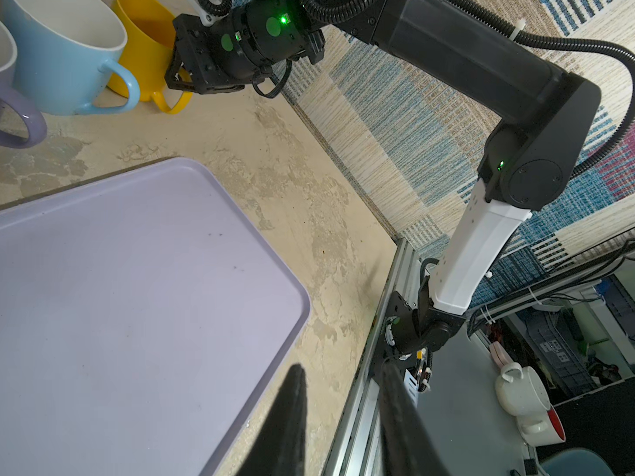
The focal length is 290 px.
Input: Dragging a cursor across the photo from the left edge to the right edge, which would it pass first, the white mug located at x=519, y=388 or the light blue mug located at x=53, y=44?
Output: The light blue mug.
Input: If you crop this photo a little at a time from the bottom edge, which of the light blue mug located at x=53, y=44 or the white mug located at x=519, y=388 gets cut off first?
Output: The white mug.
Input: To move the view from the white mug located at x=519, y=388 over to the yellow mug located at x=144, y=15, should the frame pan left or right?
Output: Left.
Input: Starting from the middle of the photo, should the arm slide right or left to touch the yellow mug located at x=144, y=15?
Output: Left.
Input: If you pull the light blue mug located at x=53, y=44 toward the centre of the photo, on which side of it are you, left or right?
Output: Right.
